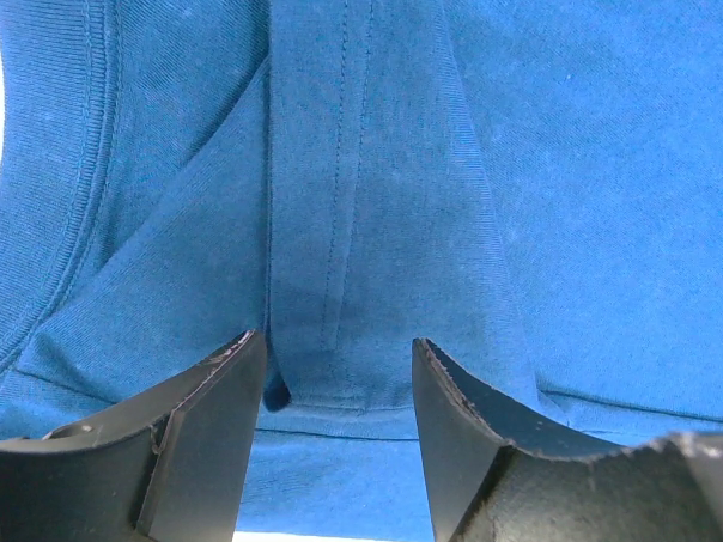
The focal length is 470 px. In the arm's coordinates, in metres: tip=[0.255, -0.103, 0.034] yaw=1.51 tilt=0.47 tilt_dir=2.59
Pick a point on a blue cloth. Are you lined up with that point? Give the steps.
Blue cloth: at (496, 178)
Spot straight below the gripper: (329, 327)
Gap right in the image: about 0.058 m
Gap up in the image: about 0.046 m
Image right, in the arm's axes = (cos(yaw), sin(yaw)) = (cos(1.51), sin(1.51)) = (0.061, 0.998)
Image up, in the arm's axes = (-sin(yaw), cos(yaw)) = (-0.998, 0.061)
Move = gap right * image right + gap up * image up = 0.058 * (0.061, 0.998) + 0.046 * (-0.998, 0.061) = (-0.042, 0.061) m
New position = tip + move = (0.255, -0.103) + (-0.042, 0.061) = (0.213, -0.042) m
Distance to move = sqrt((-0.042)^2 + 0.061^2) = 0.074 m
Lined up (within 0.02 m)? 0.074 >= 0.02, so no
